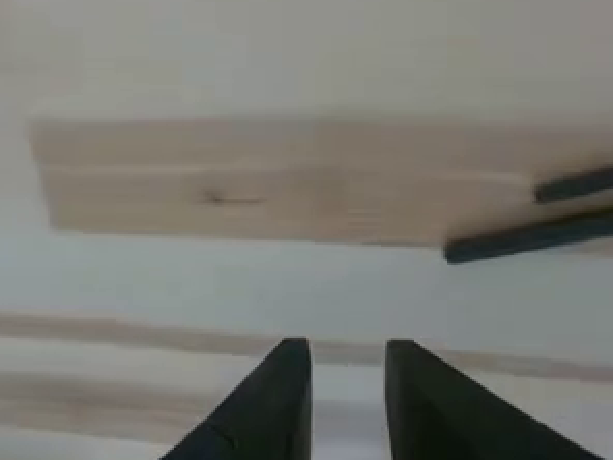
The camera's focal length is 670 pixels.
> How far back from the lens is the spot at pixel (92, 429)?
255 millimetres
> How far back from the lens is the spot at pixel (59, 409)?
253 millimetres
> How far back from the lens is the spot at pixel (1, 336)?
244 millimetres
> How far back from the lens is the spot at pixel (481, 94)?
180 millimetres
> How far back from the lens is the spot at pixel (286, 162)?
197 millimetres
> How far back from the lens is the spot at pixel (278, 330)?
221 millimetres
